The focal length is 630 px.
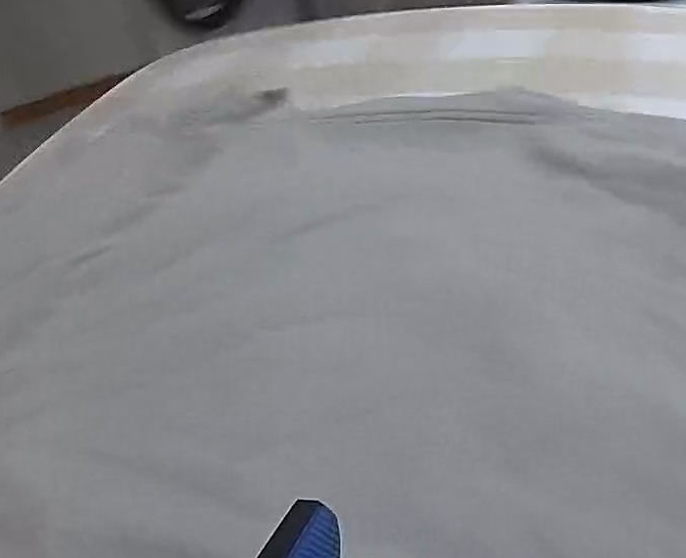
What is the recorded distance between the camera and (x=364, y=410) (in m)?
0.17

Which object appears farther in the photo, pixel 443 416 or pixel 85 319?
pixel 85 319

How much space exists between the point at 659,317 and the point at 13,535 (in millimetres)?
213

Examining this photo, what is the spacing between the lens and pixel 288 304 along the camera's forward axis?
8.63 inches

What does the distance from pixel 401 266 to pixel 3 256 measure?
9.47 inches

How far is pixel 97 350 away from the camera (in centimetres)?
22.6

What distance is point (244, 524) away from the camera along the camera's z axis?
151mm

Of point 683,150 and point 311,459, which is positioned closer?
point 311,459

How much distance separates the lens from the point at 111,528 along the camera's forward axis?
0.16 m

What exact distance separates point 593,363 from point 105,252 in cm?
22.4

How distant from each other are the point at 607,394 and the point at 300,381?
90mm

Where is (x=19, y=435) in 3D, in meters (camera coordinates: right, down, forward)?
(-0.121, 0.050, 0.200)

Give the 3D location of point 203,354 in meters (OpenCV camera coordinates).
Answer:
(-0.048, 0.024, 0.209)

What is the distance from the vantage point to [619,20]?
43.3 cm

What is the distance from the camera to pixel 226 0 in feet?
6.65

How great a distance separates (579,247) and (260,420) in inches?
4.77

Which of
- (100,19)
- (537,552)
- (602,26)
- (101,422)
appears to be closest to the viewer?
(537,552)

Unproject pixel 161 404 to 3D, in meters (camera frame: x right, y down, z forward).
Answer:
(-0.060, 0.038, 0.194)

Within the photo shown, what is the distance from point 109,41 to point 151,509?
2.77 m

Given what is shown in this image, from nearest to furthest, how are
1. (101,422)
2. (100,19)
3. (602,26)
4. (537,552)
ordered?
(537,552), (101,422), (602,26), (100,19)

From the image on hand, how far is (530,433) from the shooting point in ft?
0.49

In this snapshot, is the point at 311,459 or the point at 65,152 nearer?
the point at 311,459

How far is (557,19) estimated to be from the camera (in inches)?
17.73
